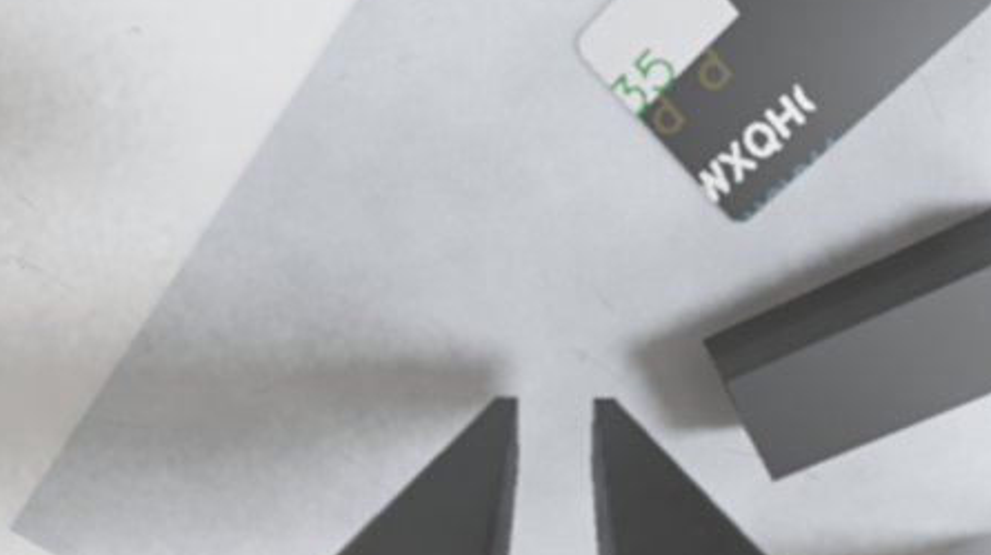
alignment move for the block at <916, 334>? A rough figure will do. The move is 7 cm to the right and 2 cm up.
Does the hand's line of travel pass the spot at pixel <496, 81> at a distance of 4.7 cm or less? no
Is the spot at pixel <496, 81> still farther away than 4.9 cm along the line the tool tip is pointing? no
